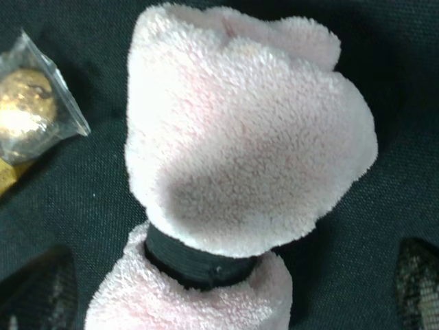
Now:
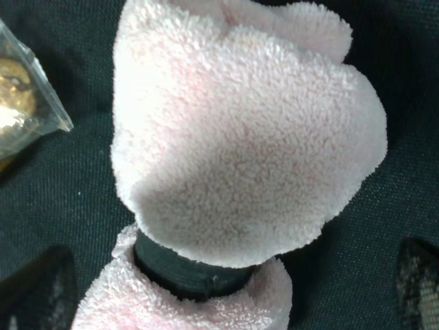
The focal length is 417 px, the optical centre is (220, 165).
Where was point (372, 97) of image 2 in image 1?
[358, 101]
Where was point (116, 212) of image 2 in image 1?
[127, 212]
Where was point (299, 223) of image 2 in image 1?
[294, 215]
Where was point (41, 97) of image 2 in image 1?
[61, 104]
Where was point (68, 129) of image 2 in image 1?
[86, 134]
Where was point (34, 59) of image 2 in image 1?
[56, 70]
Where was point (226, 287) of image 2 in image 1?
[228, 278]
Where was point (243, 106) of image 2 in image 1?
[240, 106]
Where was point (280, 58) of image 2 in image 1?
[272, 65]
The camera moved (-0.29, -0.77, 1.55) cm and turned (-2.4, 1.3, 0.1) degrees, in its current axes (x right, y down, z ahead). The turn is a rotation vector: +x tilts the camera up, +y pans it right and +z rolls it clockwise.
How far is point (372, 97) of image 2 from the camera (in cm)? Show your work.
Same point in image 1: (358, 101)
Lens distortion: small
Corrected for the turn = (358, 101) rotated by (2.4, -1.3, -0.1) degrees = (348, 83)
Disparity in x = 348 - 372 = -24 px
Pixels from centre = 348 - 220 = 128 px
Depth = (focal length · move right - pixels from centre · move ahead) / disparity = (417 · (-0.29) - 128 · 1.55) / (-24) = (-120.93 - 198.4) / (-24) = -319.33 / (-24) = 13.3 cm
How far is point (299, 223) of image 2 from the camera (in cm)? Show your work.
Same point in image 1: (294, 215)
Lens distortion: small
Corrected for the turn = (294, 215) rotated by (2.4, -1.3, -0.1) degrees = (284, 197)
Disparity in y = 197 - 223 = -26 px
Pixels from centre = 197 - 165 = 32 px
Depth = (focal length · move down - pixels from centre · move ahead) / disparity = (417 · (-0.77) - 32 · 1.55) / (-26) = (-321.09 - 49.6) / (-26) = -370.69 / (-26) = 14.3 cm
